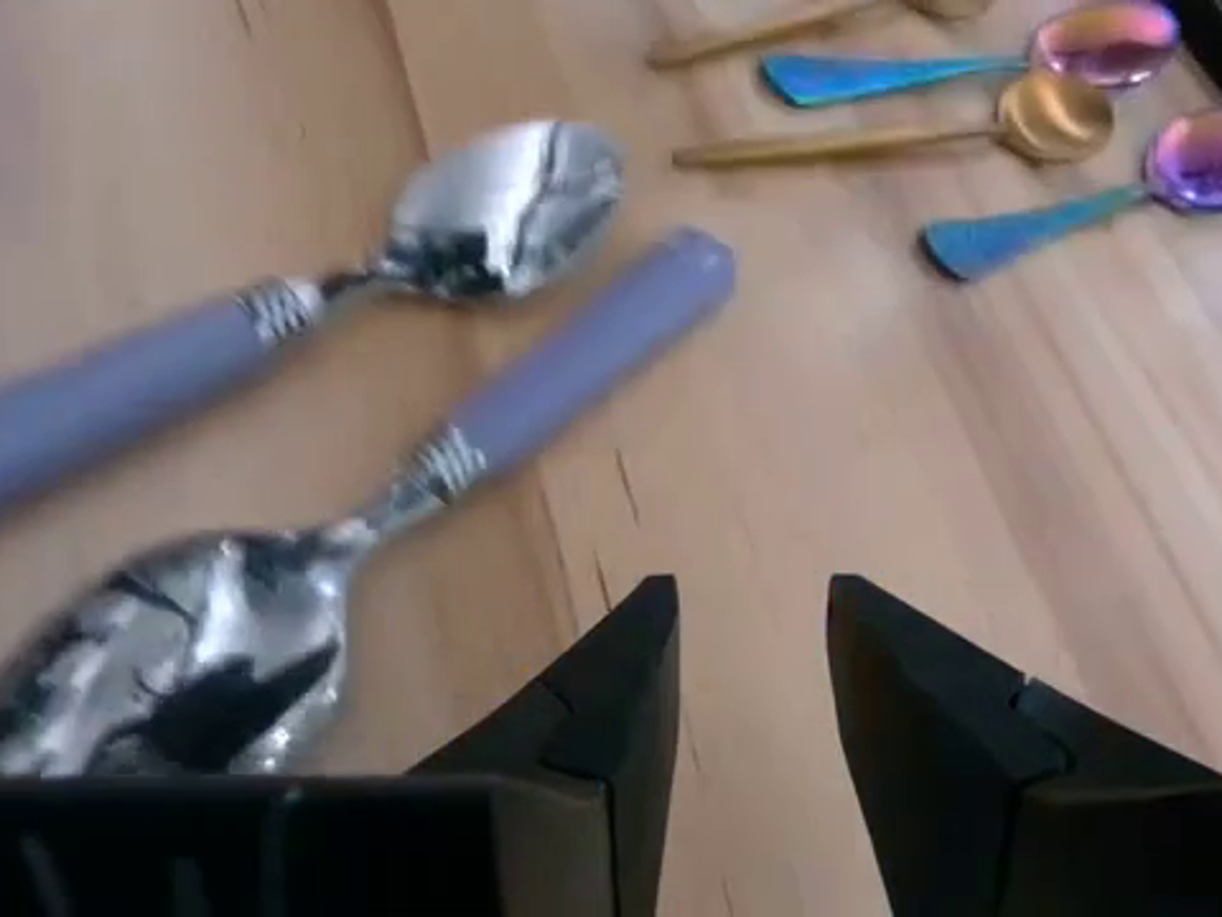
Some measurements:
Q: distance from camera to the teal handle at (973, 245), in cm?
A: The teal handle at (973, 245) sits about 24.2 centimeters away.
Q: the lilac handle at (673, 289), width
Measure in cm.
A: 1.5 centimeters wide.
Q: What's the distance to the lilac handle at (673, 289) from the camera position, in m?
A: Depth: 0.180 meters.
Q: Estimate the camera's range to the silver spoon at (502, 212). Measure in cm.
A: The depth is 15.7 centimeters.
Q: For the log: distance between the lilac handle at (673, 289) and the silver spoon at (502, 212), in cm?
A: Around 4.1 centimeters, point to point.
